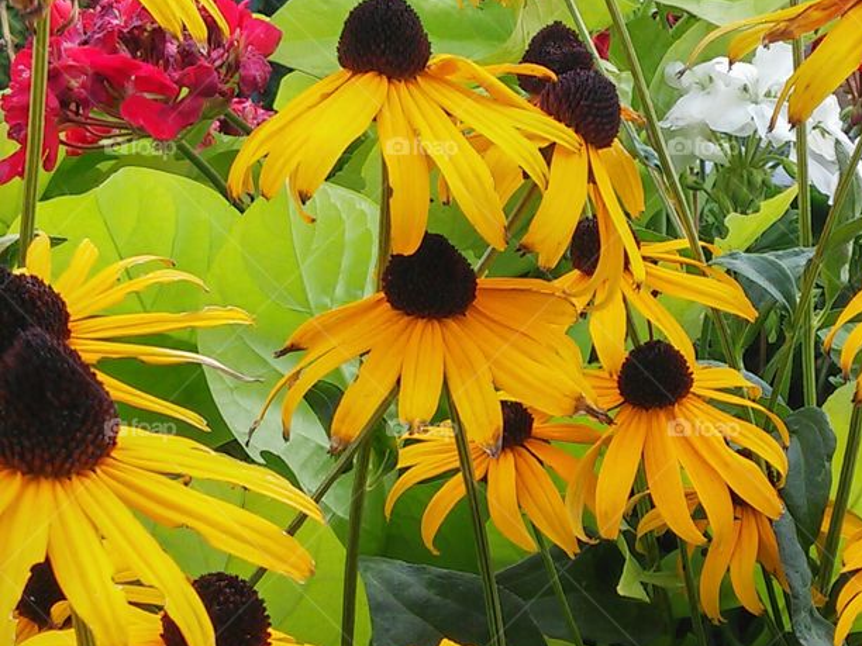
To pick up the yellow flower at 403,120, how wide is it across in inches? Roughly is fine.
Roughly 3in.
